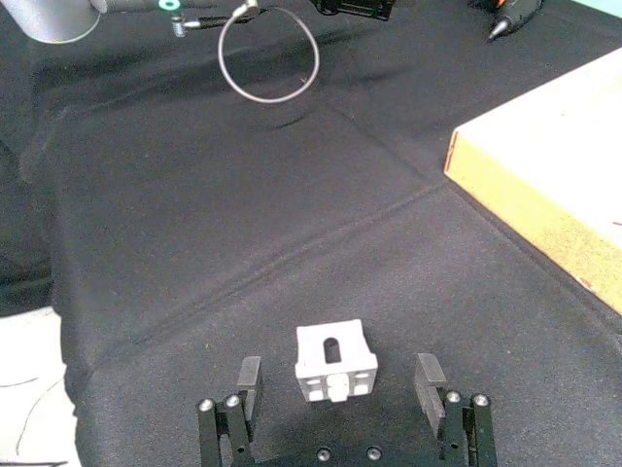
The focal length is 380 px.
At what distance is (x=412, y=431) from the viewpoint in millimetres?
182

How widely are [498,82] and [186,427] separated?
381mm

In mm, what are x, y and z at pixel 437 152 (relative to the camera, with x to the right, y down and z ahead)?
(102, -66, 305)

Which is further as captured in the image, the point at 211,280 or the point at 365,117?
the point at 365,117

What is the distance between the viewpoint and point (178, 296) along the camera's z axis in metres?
0.24

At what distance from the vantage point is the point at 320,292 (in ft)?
0.76

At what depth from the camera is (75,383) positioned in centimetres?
21.5

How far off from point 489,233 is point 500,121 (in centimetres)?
8.5

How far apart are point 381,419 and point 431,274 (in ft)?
0.30

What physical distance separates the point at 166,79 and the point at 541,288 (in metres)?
0.39

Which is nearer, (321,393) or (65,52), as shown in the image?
(321,393)

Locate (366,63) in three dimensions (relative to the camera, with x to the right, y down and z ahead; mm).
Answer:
(58, -176, 394)

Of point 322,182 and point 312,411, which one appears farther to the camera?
point 322,182

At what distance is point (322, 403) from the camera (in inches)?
7.59

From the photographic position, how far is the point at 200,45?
0.44 m

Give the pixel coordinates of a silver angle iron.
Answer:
(336, 358)

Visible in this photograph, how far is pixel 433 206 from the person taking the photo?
0.883 feet

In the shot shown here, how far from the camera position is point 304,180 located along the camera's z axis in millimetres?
292
